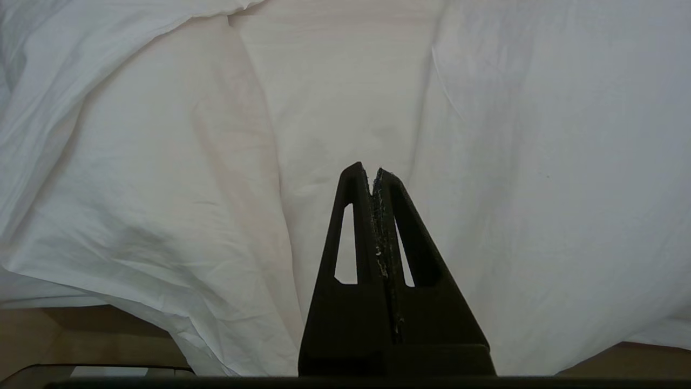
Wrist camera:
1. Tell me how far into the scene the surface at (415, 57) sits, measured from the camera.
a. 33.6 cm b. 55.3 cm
a.
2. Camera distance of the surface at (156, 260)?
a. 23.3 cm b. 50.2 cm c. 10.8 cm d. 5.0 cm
a.
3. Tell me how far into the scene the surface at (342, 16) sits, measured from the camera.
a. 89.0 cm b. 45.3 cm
b.
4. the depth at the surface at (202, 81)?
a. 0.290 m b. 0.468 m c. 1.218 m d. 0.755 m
a.
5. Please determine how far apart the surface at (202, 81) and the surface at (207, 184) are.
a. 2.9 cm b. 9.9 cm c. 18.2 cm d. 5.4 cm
b.
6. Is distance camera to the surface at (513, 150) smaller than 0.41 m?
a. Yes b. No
a.
